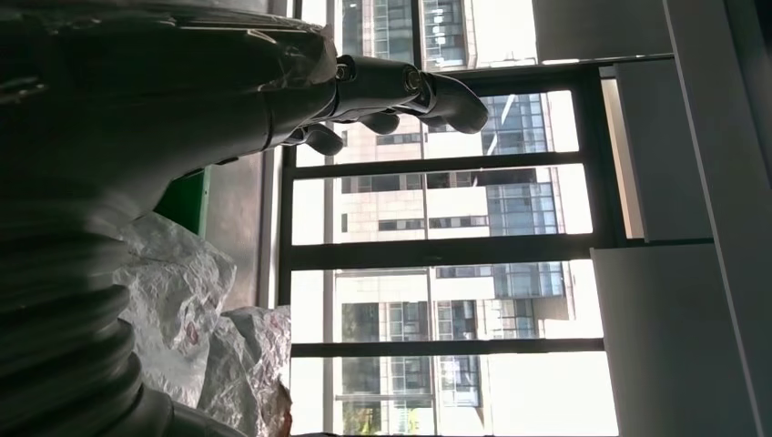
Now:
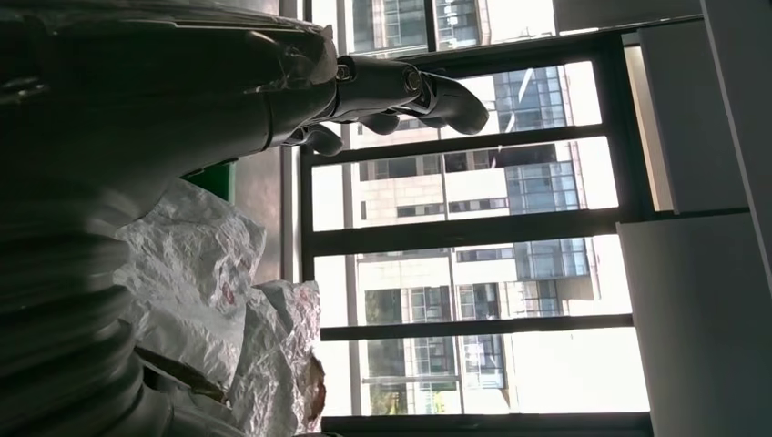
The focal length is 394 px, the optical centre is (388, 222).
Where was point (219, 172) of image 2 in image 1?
[192, 203]
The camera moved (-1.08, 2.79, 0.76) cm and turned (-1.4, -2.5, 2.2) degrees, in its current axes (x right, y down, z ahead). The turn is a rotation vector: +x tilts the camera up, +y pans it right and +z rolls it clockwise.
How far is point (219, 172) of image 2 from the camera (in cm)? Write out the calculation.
In image 1: (192, 203)
Lens distortion: small
Corrected for the turn = (192, 203) rotated by (1.4, 2.5, -2.2) degrees = (212, 201)
Parallax in y = 201 − 172 = 29 px
Pixels from centre = 201 − 222 = -21 px
Depth = (focal length × move down − pixels from centre × move ahead) / parallax = (394 × 2.79 − (-21) × 0.76) / 29 = (1099.26 − (-15.96)) / 29 = 1115.22 / 29 = 38.5 cm
